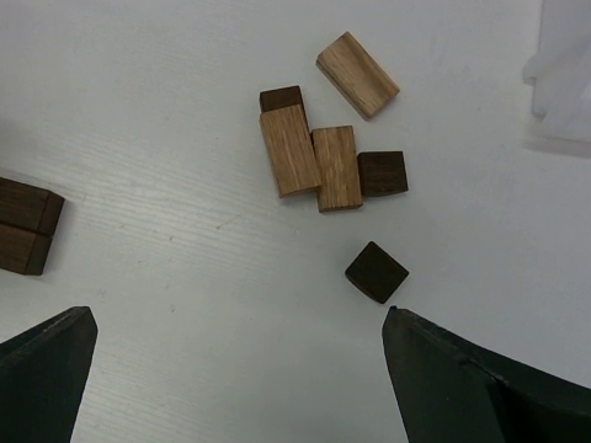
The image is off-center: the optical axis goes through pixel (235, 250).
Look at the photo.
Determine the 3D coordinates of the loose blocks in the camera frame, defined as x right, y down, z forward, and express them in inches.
(2.6, -2.5, 13.6)
